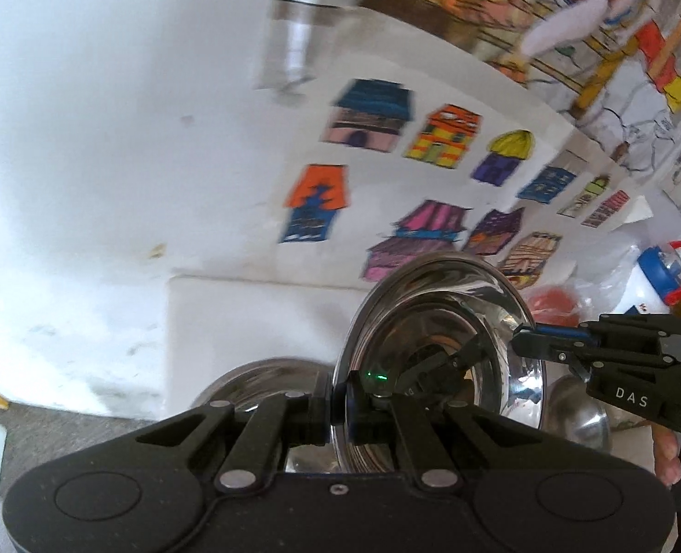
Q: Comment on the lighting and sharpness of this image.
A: The light is bright and washes out the white areas on the left, and the picture looks slightly soft.
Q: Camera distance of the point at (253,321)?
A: Somewhere near 0.275 meters.
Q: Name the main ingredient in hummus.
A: Chickpeas
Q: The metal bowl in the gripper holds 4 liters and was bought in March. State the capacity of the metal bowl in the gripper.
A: 4 liters
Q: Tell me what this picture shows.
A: A shiny metal bowl is gripped by black mechanical jaws above another metal bowl, with colorful house drawings on a white surface behind them.
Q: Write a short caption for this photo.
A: A black gripper holds a shiny metal bowl near colorful drawings of houses.
